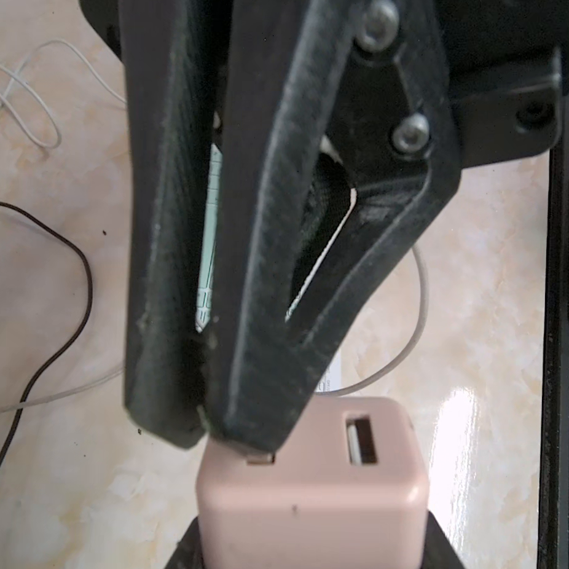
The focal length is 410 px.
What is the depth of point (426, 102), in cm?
7.0
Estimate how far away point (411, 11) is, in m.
0.06
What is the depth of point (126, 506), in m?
0.28
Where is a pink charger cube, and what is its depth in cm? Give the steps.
Position in the image: (287, 501)
Edges: (200, 527), (426, 527)
Size in the image = 426 - 200 = 226 px
True size ≈ 3.7 cm
Depth = focal length * true size / size in the image = 410 * 3.7 / 226 = 6.7 cm
